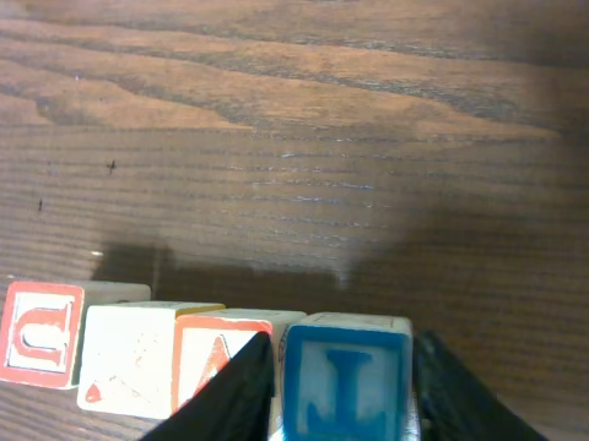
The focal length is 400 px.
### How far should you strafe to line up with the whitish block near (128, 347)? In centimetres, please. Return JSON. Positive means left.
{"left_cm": 5.9}

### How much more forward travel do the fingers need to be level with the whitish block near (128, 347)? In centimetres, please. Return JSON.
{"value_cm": 1.4}

